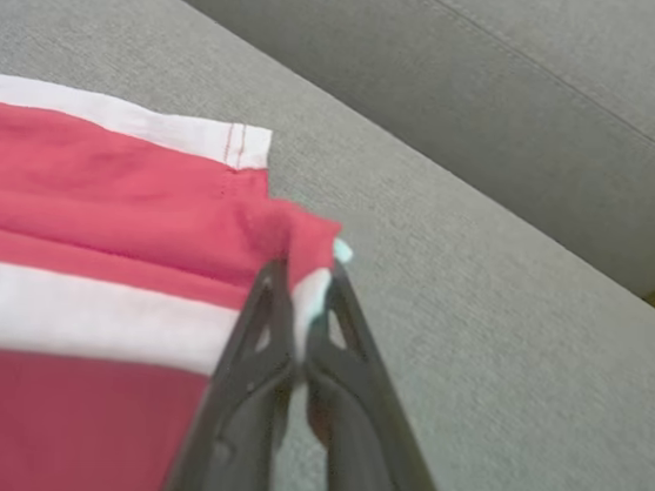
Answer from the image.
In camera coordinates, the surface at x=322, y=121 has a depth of 0.270 m.
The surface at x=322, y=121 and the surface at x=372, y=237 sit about 0.066 m from each other.
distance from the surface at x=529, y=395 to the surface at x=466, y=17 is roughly 0.260 m
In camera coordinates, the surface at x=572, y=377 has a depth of 0.245 m.
